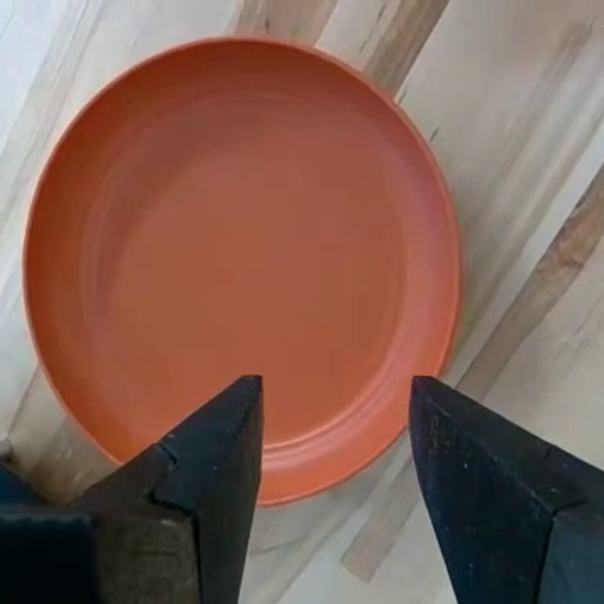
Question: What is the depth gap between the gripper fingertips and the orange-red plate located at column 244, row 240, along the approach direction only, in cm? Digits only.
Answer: 15.3

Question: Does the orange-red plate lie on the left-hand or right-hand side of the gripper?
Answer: left

